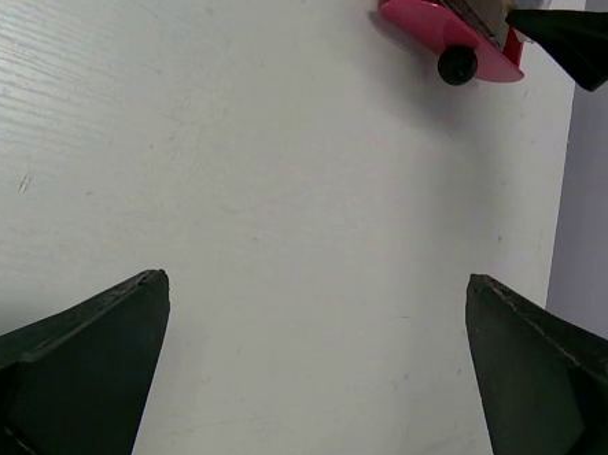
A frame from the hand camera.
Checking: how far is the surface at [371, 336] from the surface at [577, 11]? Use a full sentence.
As the crow flies, the surface at [371, 336] to the surface at [577, 11] is 259 millimetres.

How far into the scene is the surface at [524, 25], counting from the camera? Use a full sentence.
From the viewpoint of this photo, the surface at [524, 25] is 359 millimetres away.

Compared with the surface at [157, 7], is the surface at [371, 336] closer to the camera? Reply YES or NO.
NO

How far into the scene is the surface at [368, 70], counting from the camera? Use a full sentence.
From the lens, the surface at [368, 70] is about 367 millimetres away.

